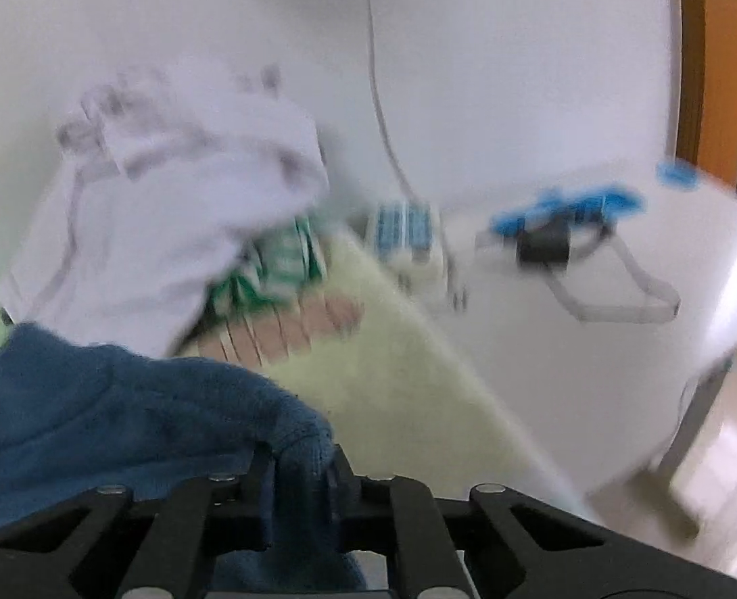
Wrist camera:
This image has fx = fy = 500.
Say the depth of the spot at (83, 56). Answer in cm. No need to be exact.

46 cm.

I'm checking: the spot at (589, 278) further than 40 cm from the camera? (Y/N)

Y.

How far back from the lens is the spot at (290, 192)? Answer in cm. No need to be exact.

39 cm.

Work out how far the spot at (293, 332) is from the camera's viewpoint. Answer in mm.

348 mm.

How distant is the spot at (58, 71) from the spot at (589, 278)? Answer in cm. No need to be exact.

69 cm.

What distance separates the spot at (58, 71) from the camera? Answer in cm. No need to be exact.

46 cm.

